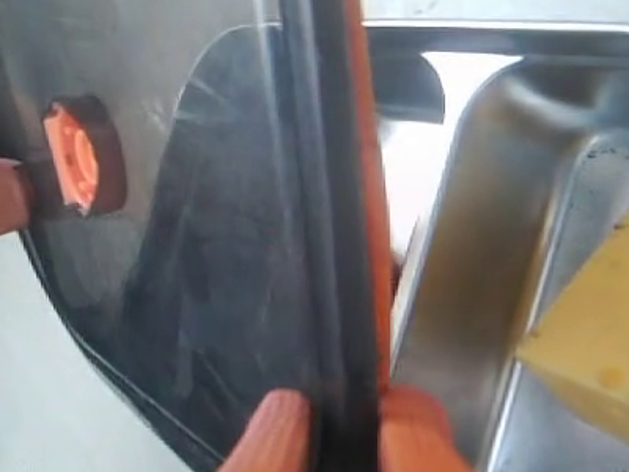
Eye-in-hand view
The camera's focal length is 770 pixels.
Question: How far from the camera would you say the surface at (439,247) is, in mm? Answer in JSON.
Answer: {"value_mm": 233}

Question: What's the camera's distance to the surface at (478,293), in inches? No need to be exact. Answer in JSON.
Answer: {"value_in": 10}

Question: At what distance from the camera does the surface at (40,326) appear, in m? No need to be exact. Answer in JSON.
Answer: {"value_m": 0.52}

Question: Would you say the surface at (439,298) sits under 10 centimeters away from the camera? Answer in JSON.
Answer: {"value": false}

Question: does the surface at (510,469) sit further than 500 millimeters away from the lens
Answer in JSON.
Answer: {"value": false}

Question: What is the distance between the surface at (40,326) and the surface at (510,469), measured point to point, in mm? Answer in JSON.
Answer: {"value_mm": 365}

